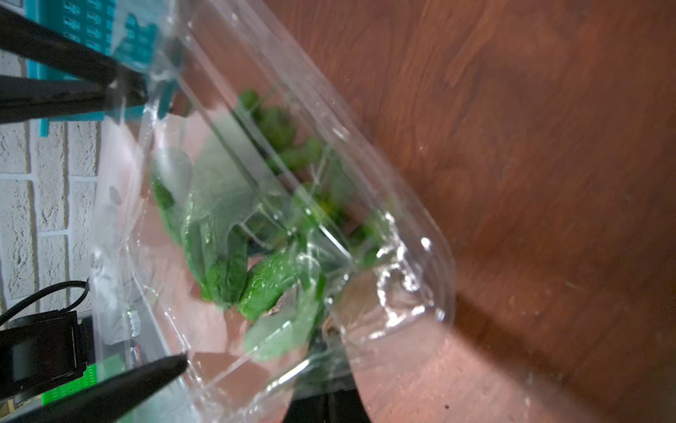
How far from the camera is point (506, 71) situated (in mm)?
88

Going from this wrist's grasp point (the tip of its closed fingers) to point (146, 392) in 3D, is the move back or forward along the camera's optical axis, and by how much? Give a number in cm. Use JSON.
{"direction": "back", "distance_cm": 2.0}

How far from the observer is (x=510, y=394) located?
0.091 m

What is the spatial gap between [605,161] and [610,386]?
66 mm

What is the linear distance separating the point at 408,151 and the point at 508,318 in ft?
0.244

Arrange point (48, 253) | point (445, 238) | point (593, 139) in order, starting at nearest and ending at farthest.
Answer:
point (593, 139), point (445, 238), point (48, 253)

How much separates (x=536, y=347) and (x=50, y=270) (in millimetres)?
826

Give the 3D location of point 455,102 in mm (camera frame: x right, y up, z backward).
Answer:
(52, 41, -98)

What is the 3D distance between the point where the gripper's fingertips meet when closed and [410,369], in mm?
49

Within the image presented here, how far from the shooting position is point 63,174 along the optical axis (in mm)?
471

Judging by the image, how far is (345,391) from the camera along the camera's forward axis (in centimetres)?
6.5

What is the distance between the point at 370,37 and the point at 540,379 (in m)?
0.153

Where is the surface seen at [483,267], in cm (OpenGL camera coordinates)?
(6.2, -2.2, -9.5)

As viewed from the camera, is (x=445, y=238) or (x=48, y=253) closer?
(x=445, y=238)

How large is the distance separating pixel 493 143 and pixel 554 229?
0.035 meters

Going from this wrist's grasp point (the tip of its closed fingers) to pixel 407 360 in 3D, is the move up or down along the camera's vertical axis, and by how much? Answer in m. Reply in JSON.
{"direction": "down", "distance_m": 0.019}

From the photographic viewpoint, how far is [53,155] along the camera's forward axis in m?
0.454

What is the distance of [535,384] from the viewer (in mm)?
87

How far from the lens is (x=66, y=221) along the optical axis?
0.507m

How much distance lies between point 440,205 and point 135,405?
12.8cm

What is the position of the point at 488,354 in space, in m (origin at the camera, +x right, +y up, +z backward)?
(0.064, -0.054, -0.095)

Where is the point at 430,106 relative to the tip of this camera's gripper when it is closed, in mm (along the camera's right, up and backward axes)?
(44, 93, -9)

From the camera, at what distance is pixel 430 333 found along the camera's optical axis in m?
0.110

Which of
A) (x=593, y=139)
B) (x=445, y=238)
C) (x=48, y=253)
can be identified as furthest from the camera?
(x=48, y=253)

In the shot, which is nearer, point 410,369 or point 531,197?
point 531,197

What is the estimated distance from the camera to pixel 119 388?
75 mm

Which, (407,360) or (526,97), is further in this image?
(407,360)
